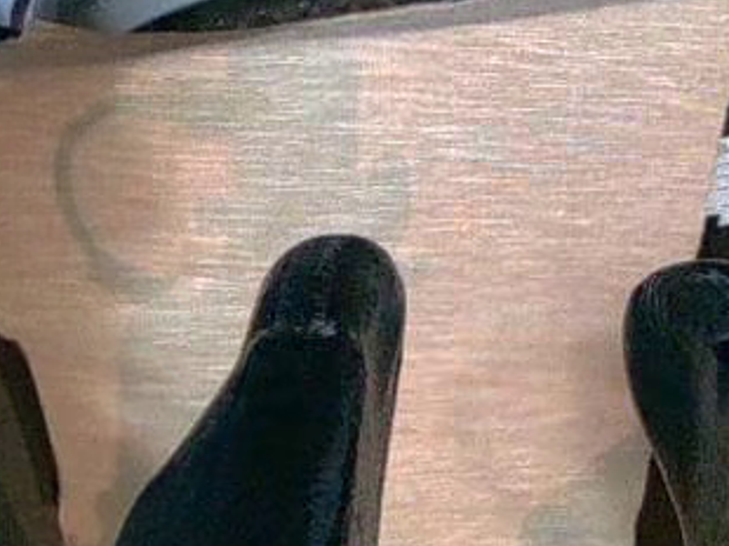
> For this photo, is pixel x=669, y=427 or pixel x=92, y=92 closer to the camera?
pixel x=669, y=427
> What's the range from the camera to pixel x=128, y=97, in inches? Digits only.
15.4
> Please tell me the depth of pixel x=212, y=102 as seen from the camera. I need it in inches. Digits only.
15.3
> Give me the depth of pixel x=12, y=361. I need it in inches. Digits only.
18.9
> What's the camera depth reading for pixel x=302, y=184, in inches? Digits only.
15.9
